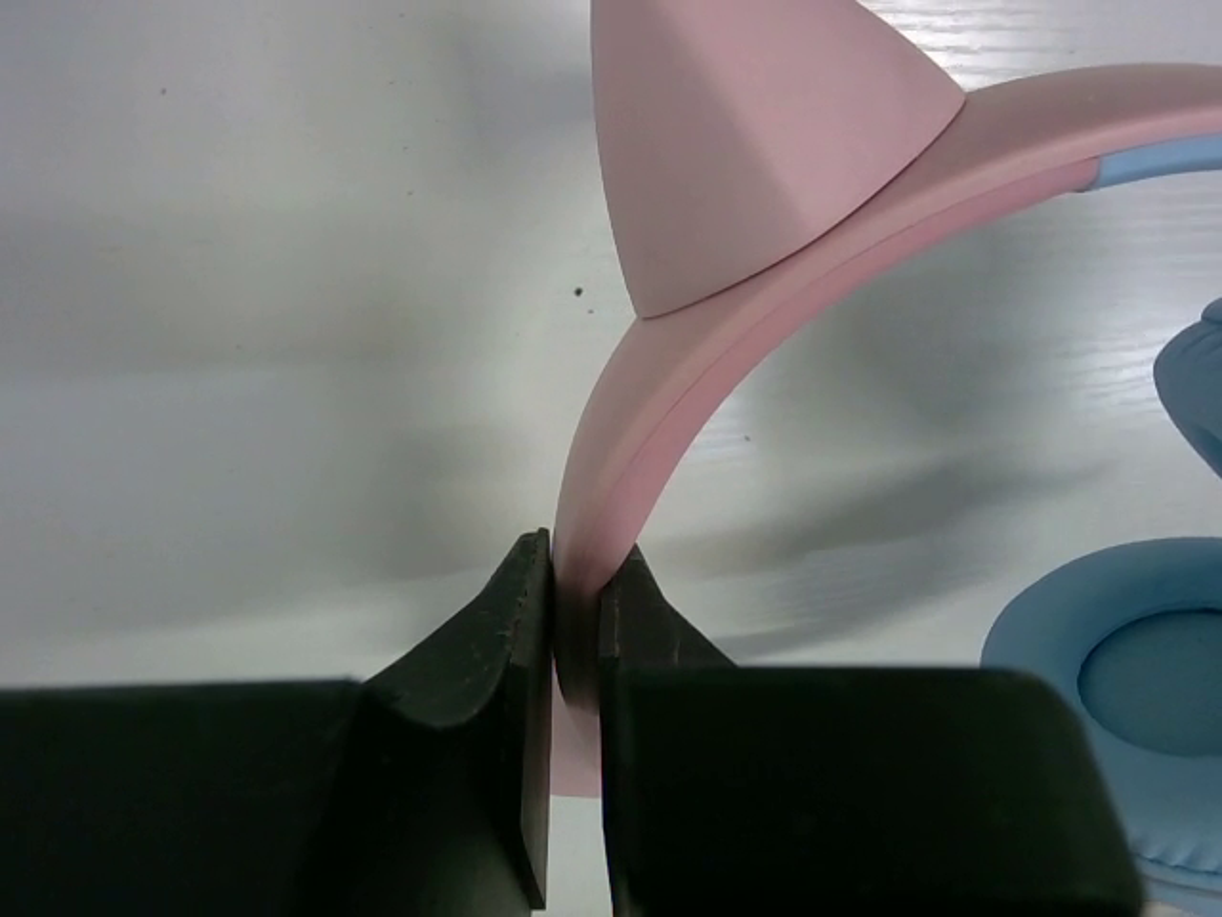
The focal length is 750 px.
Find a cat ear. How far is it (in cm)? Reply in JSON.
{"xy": [745, 134], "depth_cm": 8.8}
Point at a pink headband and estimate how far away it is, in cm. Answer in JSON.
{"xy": [650, 423], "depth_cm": 10.0}
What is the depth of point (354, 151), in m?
0.16
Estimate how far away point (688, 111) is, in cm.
9.1
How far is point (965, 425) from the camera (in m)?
0.22
